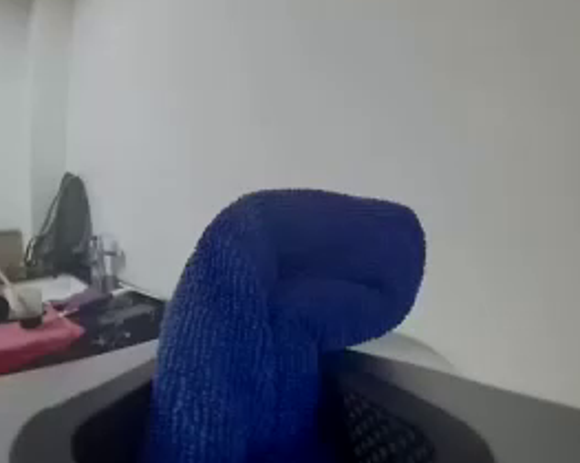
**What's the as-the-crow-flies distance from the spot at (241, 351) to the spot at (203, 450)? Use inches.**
~1.0 inches

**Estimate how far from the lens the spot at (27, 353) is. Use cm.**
~65.0 centimeters

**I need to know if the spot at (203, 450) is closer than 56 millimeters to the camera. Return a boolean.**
false

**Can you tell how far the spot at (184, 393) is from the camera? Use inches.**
~3.0 inches

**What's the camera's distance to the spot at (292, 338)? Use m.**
~0.093 meters

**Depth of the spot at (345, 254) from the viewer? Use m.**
~0.105 meters

